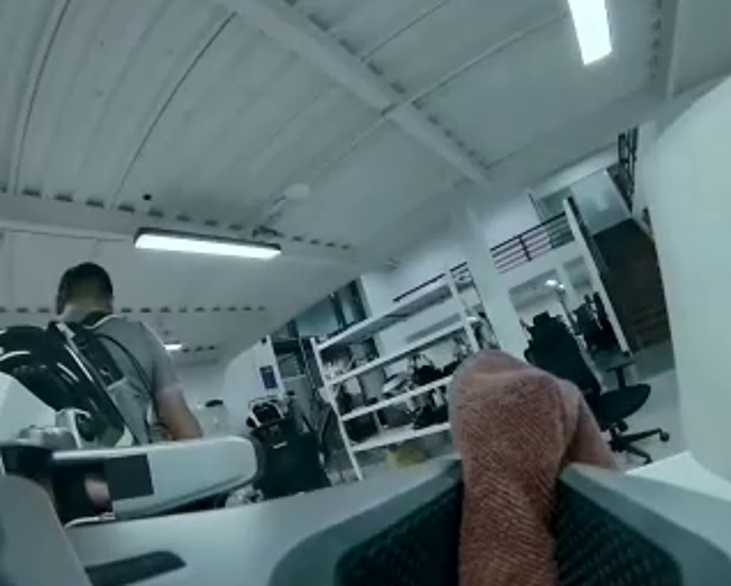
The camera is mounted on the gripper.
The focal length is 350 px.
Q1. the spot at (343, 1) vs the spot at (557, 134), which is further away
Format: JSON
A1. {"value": "spot at (557, 134)"}

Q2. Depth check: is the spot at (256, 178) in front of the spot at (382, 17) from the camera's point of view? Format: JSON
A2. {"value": false}

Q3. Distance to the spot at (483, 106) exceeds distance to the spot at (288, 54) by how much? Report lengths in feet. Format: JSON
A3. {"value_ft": 2}

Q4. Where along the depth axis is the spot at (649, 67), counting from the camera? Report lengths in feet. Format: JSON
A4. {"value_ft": 7}

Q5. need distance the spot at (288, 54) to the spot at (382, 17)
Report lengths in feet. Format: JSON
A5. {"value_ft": 2}

